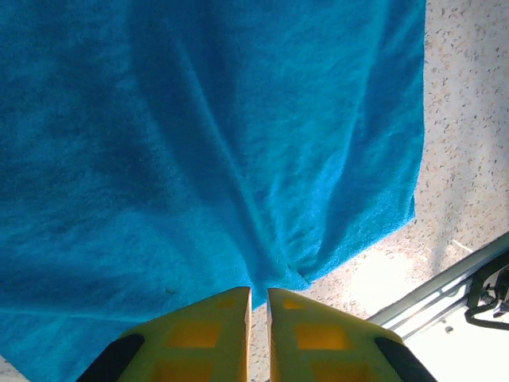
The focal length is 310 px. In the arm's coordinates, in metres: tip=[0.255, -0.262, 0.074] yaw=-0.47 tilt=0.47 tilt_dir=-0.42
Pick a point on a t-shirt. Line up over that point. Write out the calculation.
T-shirt: pixel (199, 143)
Spot straight below the gripper: (199, 213)
Gap right in the picture ≈ 0.002 m
Gap up in the picture ≈ 0.033 m
Picture right, in the arm's axes = (cos(yaw), sin(yaw)) = (cos(-0.47), sin(-0.47)) = (0.892, -0.453)
Picture up, in the arm's axes = (-sin(yaw), cos(yaw)) = (0.453, 0.892)
Move = gap right × picture right + gap up × picture up = 0.002 × (0.892, -0.453) + 0.033 × (0.453, 0.892) = (0.017, 0.029) m
Goal = tip + move = (0.255, -0.262) + (0.017, 0.029) = (0.272, -0.233) m
Length of the move = √(0.017² + 0.029²) = 0.034 m
Lined up already (within 0.02 m)? 0.034 ≥ 0.02, so no
